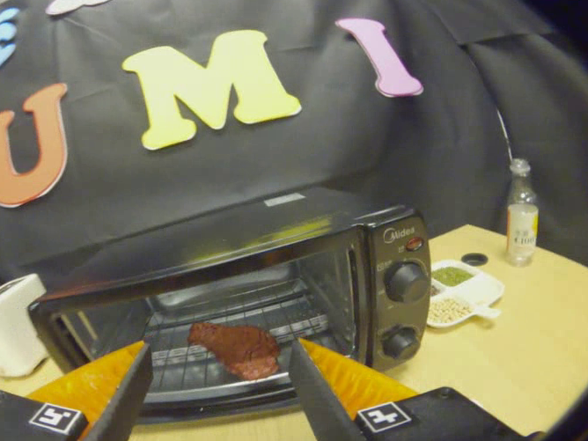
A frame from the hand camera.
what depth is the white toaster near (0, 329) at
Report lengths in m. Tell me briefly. Approximately 0.23 m.
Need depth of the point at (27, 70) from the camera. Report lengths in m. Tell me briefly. 0.37 m or so.
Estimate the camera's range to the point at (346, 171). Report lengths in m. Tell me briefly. Close to 0.63 m.
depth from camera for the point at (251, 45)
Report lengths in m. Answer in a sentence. The depth is 0.56 m.
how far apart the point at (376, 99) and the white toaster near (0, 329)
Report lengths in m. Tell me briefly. Just about 0.96 m.
